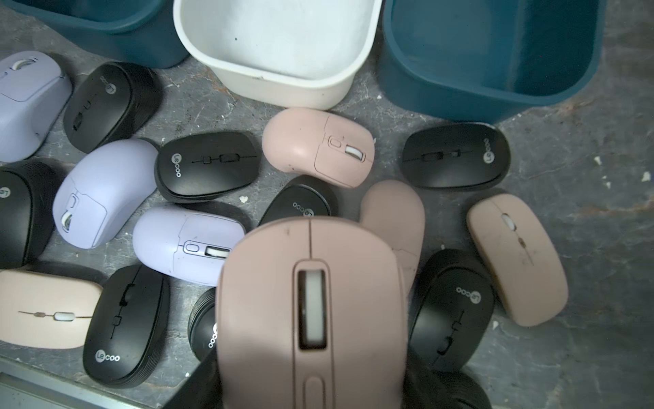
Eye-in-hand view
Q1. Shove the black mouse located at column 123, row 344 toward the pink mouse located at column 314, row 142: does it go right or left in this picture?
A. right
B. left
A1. A.

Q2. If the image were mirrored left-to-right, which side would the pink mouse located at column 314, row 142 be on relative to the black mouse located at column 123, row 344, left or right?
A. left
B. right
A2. A.

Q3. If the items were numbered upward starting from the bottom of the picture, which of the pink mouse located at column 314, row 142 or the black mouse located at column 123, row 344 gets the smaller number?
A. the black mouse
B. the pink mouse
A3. A.

